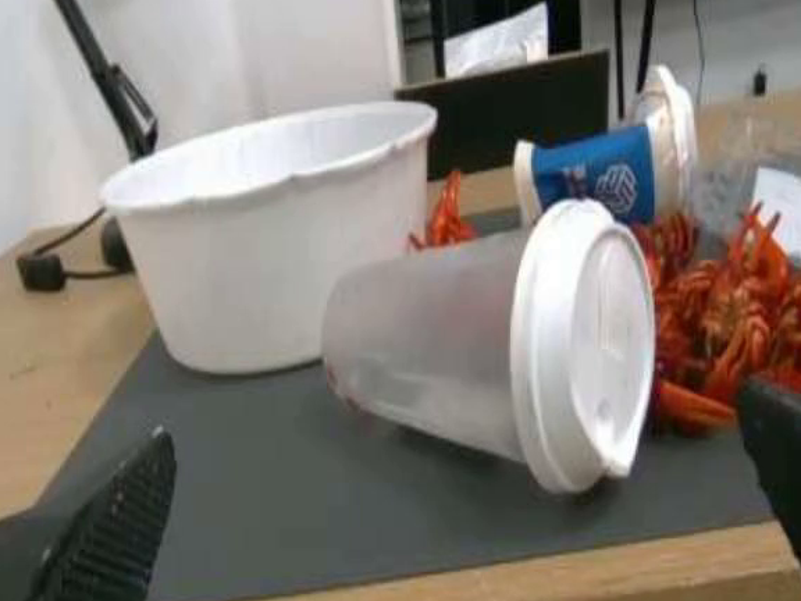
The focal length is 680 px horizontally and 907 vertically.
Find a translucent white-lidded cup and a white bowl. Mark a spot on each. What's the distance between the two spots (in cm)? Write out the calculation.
Translucent white-lidded cup: pixel (502, 344), depth ~ 25.1 cm
White bowl: pixel (248, 219), depth ~ 37.2 cm
Difference in the image plane ~ 13.2 cm
Depth difference = 37.2 - 25.1 = 12.1 cm
Distance = sqrt(difference in the image plane**2 + depth difference**2) = sqrt(13.2**2 + 12.1**2) = 17.9 cm
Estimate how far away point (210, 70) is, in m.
0.795
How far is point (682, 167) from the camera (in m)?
0.438
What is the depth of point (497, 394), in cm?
25.9
